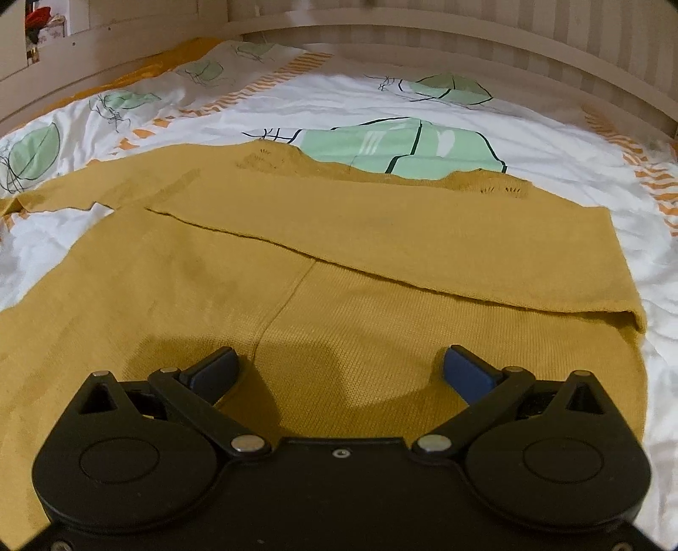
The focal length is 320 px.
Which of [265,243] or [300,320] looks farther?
[265,243]

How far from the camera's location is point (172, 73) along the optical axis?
1.936 ft

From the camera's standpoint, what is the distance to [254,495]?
1.68 inches

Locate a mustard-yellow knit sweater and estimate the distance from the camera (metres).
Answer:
(339,254), 0.176 metres

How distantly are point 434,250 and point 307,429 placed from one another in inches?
4.69

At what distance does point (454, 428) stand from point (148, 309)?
0.514ft

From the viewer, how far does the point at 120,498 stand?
3.4cm

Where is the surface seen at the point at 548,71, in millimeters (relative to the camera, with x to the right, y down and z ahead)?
(646, -653, 671)

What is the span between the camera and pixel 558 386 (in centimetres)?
7.5

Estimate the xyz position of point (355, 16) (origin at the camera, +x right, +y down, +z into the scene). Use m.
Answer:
(0.042, -0.861, 0.772)

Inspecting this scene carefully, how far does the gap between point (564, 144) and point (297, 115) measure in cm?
40.5

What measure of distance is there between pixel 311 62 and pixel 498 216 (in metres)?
0.822

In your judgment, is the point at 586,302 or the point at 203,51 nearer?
the point at 586,302

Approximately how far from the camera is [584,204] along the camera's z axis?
22.8 cm

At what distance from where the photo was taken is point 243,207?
0.714ft

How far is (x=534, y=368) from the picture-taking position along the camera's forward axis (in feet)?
0.380

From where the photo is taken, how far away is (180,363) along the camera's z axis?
0.412 ft

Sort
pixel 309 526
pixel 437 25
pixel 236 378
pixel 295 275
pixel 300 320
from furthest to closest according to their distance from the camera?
pixel 437 25 > pixel 295 275 > pixel 300 320 > pixel 236 378 > pixel 309 526
